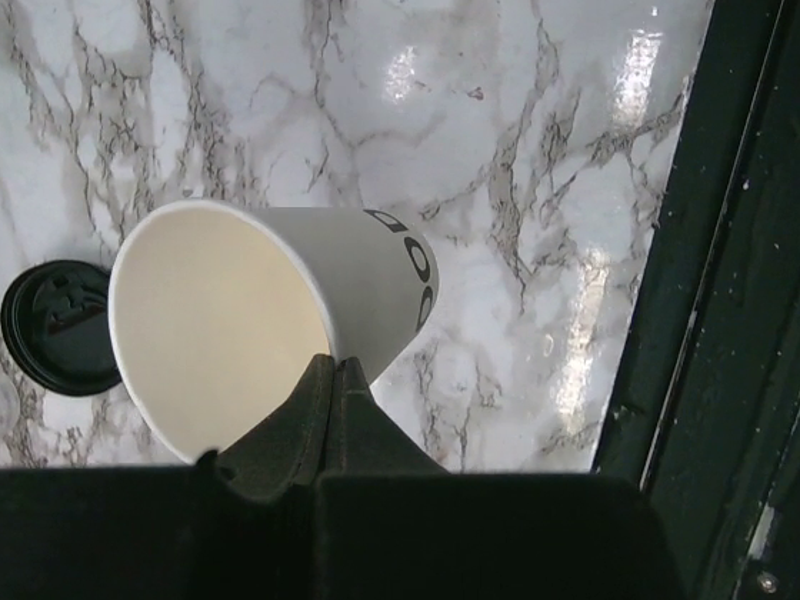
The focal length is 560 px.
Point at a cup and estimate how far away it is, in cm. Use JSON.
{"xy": [229, 295], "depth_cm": 20.3}
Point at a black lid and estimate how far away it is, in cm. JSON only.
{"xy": [53, 306], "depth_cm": 37.2}
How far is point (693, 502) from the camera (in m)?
0.336
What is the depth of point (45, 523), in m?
0.032
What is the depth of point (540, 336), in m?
0.331
